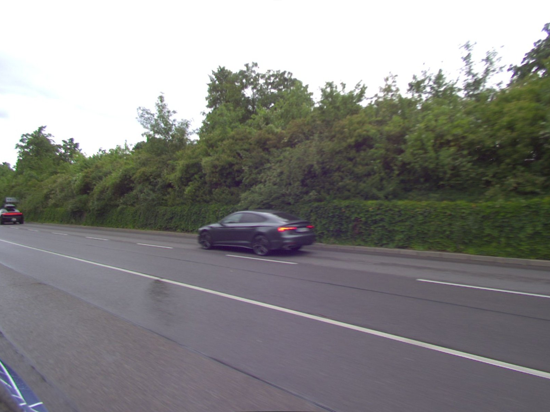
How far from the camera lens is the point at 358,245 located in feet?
38.5

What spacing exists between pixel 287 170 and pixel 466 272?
7936mm

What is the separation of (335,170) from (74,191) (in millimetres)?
26926

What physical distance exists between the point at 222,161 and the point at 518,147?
1267 cm

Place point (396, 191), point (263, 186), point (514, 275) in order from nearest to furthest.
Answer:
point (514, 275) < point (396, 191) < point (263, 186)

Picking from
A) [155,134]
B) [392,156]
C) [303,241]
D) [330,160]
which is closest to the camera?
[303,241]

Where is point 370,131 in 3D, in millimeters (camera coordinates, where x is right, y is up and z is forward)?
(3701, 2801, 13229)

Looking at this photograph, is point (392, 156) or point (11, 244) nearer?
point (392, 156)

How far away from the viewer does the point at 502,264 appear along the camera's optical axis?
8572mm

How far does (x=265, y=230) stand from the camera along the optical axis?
10453mm

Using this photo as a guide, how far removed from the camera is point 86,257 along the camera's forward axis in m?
11.4

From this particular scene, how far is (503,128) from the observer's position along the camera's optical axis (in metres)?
10.2

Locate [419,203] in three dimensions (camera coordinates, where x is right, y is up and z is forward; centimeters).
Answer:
(467, 8, 1098)

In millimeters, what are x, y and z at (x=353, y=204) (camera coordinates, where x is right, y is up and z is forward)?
(2834, 40, 12256)

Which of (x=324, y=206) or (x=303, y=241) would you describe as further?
(x=324, y=206)

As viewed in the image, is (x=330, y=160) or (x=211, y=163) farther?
(x=211, y=163)

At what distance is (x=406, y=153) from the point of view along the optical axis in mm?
13036

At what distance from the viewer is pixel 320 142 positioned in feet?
48.8

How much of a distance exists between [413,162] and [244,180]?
8314mm

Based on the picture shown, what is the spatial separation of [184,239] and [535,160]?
586 inches

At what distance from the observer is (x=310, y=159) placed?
556 inches

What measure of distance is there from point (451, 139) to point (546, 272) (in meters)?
4.54

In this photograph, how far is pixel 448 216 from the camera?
10.1 m
